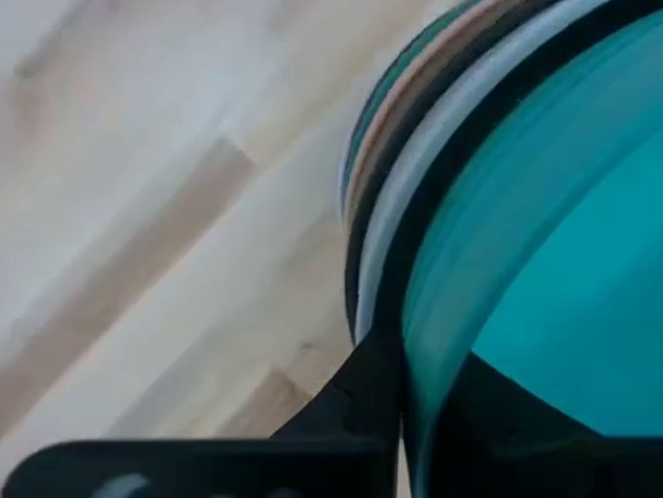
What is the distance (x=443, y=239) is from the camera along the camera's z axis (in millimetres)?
88

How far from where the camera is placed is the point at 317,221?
0.301 meters

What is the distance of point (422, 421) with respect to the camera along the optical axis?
7.8cm

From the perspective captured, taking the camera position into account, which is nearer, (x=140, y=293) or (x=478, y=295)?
(x=478, y=295)

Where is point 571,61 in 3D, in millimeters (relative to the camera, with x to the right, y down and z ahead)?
(43, -34, 86)

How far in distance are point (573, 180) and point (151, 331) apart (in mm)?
295

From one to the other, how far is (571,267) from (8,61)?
0.995 ft

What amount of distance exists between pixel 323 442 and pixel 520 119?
7.1cm

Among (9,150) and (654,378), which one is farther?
(9,150)

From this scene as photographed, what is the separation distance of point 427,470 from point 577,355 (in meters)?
0.072

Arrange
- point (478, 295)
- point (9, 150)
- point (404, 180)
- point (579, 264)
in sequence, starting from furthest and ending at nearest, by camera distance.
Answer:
point (9, 150) > point (579, 264) > point (404, 180) > point (478, 295)

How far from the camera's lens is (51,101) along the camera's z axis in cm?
28.1

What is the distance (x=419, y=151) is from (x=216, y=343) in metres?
0.249

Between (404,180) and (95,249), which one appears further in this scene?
(95,249)

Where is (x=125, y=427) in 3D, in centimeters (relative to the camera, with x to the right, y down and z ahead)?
(-13.6, 11.8, 32.6)

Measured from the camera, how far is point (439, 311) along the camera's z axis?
0.080 m

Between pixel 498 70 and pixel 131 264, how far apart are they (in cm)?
26.4

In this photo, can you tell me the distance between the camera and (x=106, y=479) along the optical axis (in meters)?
0.036

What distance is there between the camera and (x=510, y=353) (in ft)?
0.396

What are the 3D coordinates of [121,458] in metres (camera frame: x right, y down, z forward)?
(-0.015, 0.015, 0.036)

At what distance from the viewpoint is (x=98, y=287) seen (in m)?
0.305

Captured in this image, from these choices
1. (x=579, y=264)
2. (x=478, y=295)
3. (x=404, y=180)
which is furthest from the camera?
(x=579, y=264)

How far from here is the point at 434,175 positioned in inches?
3.76
